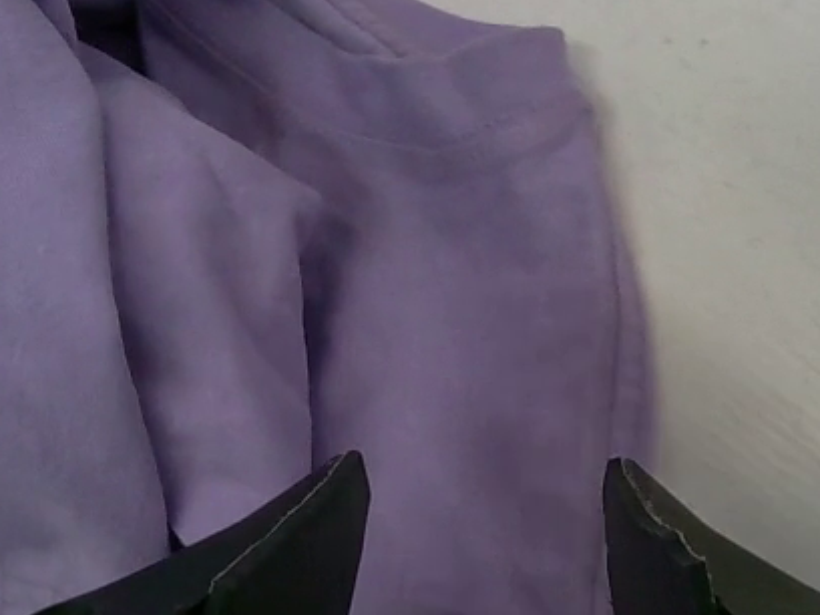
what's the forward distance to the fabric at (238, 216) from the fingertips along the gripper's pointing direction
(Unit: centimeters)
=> 5.5 cm
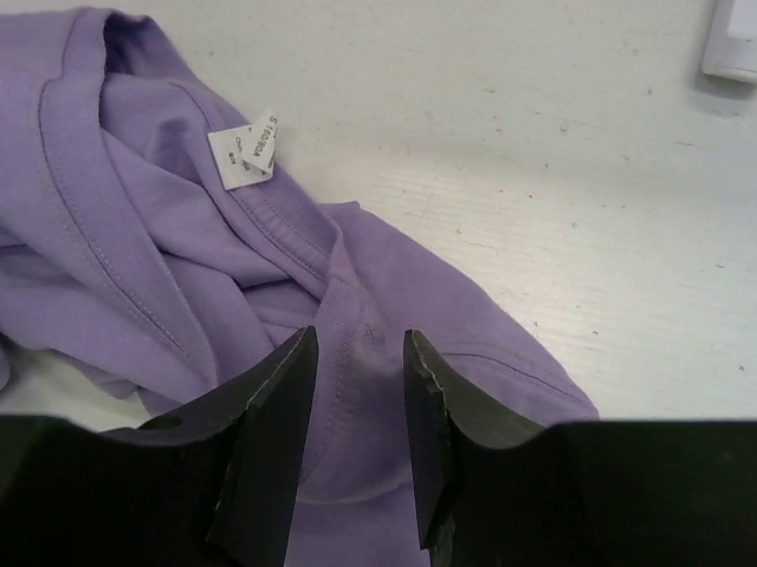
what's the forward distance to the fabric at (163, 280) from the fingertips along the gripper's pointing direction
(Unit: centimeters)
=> 2.6 cm
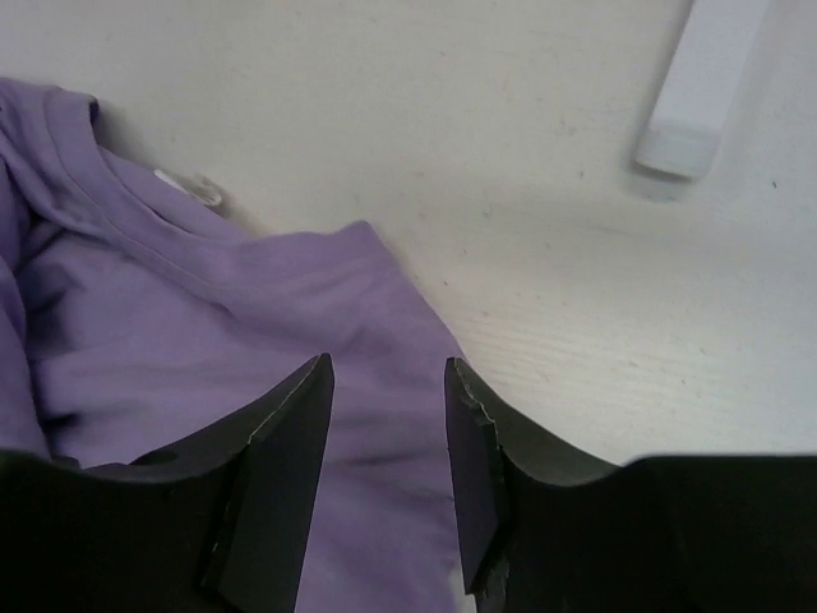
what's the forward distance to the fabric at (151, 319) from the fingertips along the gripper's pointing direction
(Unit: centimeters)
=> 6.8 cm
